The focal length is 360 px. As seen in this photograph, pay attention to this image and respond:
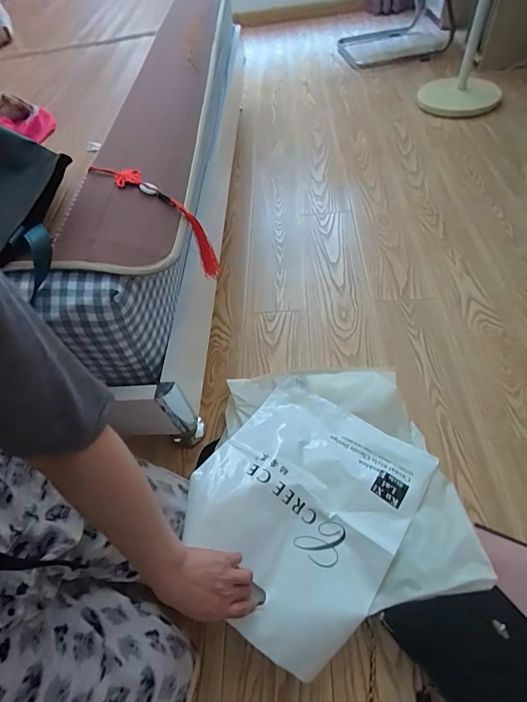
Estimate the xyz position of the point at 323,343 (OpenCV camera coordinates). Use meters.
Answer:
(0.156, -0.019, 0.937)

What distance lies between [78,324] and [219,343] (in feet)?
1.75

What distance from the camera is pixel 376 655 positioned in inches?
22.04

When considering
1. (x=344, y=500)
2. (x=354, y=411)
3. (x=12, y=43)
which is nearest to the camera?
(x=344, y=500)

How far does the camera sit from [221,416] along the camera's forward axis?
84.6 centimetres

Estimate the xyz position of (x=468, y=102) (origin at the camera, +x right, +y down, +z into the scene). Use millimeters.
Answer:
(1021, -1238, 1803)

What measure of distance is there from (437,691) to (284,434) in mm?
428

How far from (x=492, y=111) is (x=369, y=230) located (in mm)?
1207

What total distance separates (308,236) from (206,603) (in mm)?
1040

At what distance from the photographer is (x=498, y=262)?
1.07 metres

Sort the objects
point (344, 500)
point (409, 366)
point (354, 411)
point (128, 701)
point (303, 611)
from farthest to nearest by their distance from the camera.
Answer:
point (409, 366) → point (354, 411) → point (344, 500) → point (303, 611) → point (128, 701)

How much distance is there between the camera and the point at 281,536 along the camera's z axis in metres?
0.58

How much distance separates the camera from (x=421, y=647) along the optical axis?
0.53m

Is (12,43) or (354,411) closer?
(354,411)

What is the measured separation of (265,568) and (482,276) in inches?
38.03

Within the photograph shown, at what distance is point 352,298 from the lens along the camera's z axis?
3.329 feet

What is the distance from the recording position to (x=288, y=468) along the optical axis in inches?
24.87

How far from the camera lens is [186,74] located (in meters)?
0.77

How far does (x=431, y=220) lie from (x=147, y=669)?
1334 millimetres

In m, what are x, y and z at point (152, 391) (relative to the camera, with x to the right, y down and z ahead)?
(-0.169, 0.062, 0.550)

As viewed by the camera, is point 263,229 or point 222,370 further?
point 263,229

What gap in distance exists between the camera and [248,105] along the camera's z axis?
69.54 inches
